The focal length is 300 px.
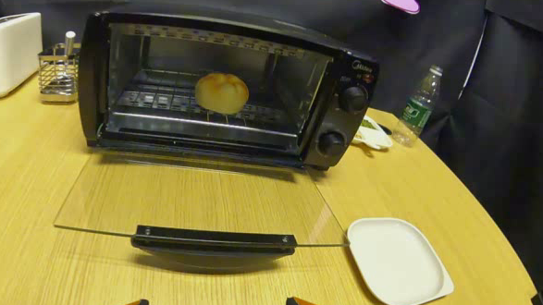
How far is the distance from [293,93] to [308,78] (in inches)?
1.54

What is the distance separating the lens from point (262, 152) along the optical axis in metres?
0.364

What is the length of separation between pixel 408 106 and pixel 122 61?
0.537 metres

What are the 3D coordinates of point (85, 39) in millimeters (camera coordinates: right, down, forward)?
(-174, -134, 229)

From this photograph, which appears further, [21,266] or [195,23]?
[195,23]

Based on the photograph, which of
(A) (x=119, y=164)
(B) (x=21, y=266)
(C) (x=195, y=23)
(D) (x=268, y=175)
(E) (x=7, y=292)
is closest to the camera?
(E) (x=7, y=292)

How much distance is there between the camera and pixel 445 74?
876 mm

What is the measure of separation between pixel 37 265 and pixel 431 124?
1152 mm

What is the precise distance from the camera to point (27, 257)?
0.167 meters

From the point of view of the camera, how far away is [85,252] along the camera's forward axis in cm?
20.0

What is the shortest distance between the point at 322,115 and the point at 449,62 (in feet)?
2.705

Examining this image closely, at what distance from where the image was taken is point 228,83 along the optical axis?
37.1 cm

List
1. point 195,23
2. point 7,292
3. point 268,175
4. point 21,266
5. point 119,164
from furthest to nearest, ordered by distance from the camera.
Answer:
point 268,175
point 119,164
point 195,23
point 21,266
point 7,292

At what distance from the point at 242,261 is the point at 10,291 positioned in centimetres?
19.8

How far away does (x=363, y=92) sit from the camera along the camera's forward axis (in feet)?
1.078

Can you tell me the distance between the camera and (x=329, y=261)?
0.909 feet

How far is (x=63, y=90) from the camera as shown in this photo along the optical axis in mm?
379

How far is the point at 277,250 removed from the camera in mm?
232

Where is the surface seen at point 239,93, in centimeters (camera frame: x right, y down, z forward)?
(-4.0, -8.7, 37.6)

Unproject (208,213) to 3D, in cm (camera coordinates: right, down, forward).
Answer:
(-6.3, 7.0, 28.6)

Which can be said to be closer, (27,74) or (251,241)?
(251,241)

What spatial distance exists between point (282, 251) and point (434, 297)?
0.194 meters

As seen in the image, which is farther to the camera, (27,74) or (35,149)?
(27,74)
